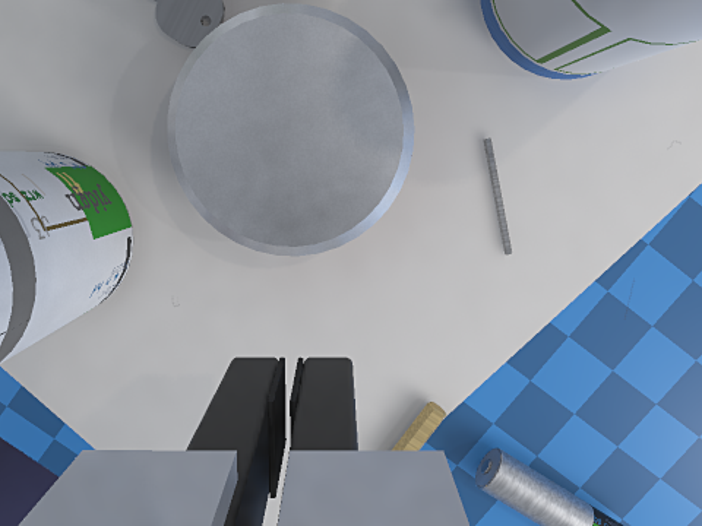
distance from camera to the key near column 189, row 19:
231 millimetres
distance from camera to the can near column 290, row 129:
207 millimetres
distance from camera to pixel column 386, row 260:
250 millimetres
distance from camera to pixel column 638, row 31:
154 millimetres
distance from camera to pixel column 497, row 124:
241 millimetres
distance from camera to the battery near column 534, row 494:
250 millimetres
